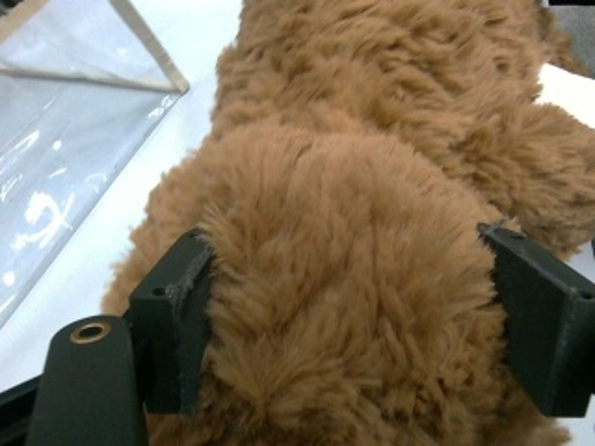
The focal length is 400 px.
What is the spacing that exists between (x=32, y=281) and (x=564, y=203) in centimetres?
26.4

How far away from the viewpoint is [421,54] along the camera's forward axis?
138mm

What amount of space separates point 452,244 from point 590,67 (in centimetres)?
154.7

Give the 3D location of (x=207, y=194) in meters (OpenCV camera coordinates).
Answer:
(-0.020, -0.006, 0.090)

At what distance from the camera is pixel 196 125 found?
0.29m

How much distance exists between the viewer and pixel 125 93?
32.5 centimetres

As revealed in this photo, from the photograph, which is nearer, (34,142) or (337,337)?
(337,337)

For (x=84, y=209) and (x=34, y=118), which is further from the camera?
(x=34, y=118)

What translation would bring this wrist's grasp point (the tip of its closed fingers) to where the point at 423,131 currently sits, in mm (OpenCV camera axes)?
(27, -37, 20)

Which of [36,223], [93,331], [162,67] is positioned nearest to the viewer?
[93,331]

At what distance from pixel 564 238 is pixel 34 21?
50.4 centimetres

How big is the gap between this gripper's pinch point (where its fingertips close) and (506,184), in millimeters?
51

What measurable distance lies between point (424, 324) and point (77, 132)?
0.31 metres

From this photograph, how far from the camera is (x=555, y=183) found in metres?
0.12

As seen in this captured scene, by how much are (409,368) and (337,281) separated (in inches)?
0.89

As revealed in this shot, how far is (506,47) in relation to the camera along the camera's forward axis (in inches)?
5.59

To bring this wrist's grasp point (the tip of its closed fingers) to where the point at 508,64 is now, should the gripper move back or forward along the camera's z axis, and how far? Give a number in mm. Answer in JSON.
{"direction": "forward", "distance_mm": 29}

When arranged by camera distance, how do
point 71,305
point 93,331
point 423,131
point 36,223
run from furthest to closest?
point 36,223, point 71,305, point 423,131, point 93,331

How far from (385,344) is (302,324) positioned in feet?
0.06

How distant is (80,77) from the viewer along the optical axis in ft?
1.13

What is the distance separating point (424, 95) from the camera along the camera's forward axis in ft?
0.45

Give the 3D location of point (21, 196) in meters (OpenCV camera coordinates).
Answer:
(-0.186, -0.018, 0.276)

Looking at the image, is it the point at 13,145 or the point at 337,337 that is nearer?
the point at 337,337

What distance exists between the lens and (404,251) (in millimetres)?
84

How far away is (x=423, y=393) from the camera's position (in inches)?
3.13

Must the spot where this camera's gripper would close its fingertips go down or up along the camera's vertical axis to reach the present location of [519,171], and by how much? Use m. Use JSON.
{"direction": "up", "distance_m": 0.022}

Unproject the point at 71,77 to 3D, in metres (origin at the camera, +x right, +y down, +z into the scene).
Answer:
(-0.191, -0.124, 0.347)
